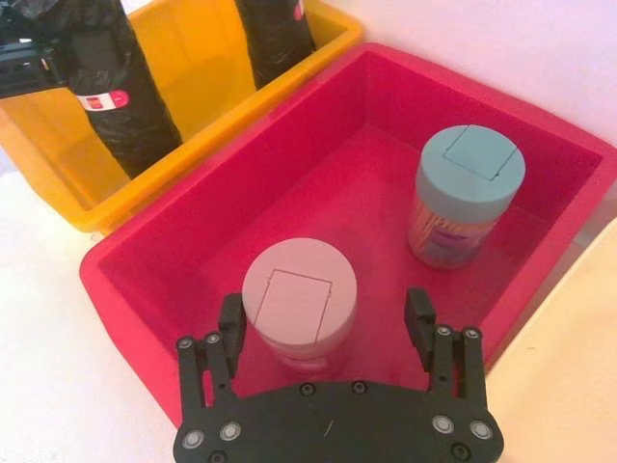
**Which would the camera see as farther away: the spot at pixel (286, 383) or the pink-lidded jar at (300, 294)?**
spot at pixel (286, 383)

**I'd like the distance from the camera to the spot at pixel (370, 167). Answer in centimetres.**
29.1

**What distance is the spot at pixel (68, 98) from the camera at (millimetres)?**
316

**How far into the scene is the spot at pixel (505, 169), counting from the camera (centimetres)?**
17.8

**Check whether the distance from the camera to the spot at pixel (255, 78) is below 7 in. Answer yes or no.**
no

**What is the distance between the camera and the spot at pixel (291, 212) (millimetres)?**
281

